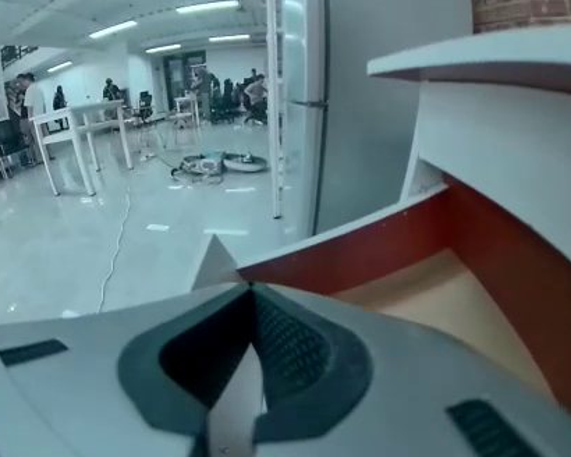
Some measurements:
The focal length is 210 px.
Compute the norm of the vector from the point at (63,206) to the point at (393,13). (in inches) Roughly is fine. My estimate is 93 inches.
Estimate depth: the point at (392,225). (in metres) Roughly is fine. Maybe 0.23 metres.
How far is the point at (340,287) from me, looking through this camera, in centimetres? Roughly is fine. Roughly 27 centimetres.
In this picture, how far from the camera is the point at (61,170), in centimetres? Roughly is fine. Around 189 centimetres.
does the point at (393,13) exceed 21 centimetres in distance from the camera yes
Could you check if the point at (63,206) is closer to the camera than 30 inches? no
